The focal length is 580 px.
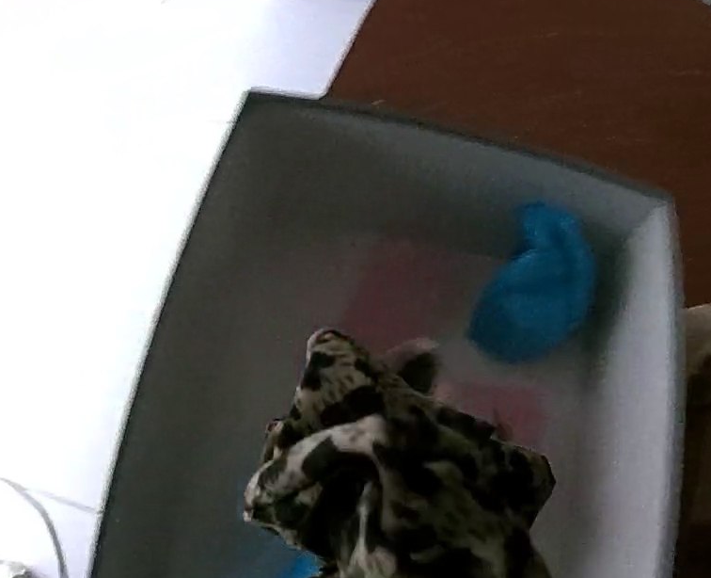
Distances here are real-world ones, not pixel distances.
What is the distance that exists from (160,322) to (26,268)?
0.92 metres

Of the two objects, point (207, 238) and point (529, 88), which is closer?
point (207, 238)

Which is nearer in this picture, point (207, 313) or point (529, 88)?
point (207, 313)

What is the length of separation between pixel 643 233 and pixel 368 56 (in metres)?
0.24

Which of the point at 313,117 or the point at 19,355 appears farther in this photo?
the point at 19,355

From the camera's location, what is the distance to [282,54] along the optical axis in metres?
1.19

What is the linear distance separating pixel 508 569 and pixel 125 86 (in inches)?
50.65

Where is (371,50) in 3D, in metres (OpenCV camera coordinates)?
(0.009, -0.178, 0.404)

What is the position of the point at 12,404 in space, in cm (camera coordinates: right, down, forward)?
(-57.9, 15.7, 84.4)

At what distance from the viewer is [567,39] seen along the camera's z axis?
1.414 feet

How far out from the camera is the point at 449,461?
8.0 centimetres

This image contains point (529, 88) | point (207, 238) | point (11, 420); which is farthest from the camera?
point (11, 420)

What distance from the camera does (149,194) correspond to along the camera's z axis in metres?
1.02

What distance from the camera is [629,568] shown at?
191 mm

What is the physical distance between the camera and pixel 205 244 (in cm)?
23.0

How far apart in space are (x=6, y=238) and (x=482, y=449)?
1.14 m

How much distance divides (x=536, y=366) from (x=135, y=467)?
20.1 centimetres

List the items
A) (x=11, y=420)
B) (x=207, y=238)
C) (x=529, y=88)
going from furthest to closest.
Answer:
(x=11, y=420), (x=529, y=88), (x=207, y=238)

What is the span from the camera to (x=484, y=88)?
0.39 metres

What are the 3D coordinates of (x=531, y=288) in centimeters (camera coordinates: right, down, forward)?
(8.1, -0.2, 26.2)

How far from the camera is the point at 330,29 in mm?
1228

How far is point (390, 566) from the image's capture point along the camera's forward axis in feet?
0.22

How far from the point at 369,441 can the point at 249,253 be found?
0.23 m
